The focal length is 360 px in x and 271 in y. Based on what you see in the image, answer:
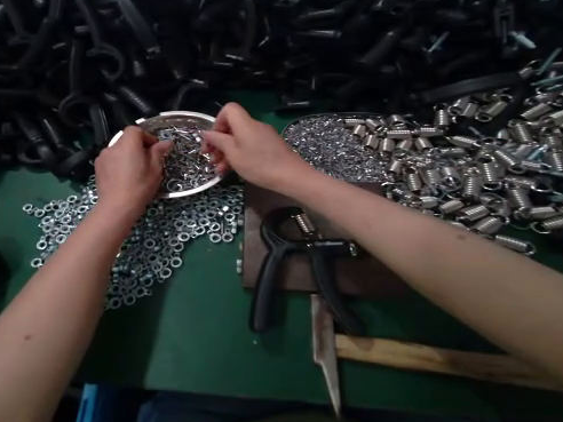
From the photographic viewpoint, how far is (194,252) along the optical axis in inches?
15.87

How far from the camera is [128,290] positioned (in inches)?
14.76

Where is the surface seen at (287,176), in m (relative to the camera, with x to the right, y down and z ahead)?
(0.004, -0.038, 0.301)

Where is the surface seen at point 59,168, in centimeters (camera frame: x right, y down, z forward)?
(-28.3, -6.5, 41.0)

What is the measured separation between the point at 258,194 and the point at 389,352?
8.23 inches

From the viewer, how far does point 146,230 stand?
394mm

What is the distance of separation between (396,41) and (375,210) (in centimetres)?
27.8

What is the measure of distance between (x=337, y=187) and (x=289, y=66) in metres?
0.29

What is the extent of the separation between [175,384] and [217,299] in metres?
0.09

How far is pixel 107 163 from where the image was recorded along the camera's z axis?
328 mm

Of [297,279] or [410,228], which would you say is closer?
[410,228]

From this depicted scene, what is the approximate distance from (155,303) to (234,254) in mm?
103

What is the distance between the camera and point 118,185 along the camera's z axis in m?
0.32

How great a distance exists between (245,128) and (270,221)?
0.15 m

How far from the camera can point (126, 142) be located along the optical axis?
332mm

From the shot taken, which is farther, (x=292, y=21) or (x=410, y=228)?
(x=292, y=21)

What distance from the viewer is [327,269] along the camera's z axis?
376mm

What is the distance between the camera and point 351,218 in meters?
0.29

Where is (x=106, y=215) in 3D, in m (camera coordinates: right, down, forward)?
(-0.155, 0.008, 0.305)

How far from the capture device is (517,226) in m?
0.45
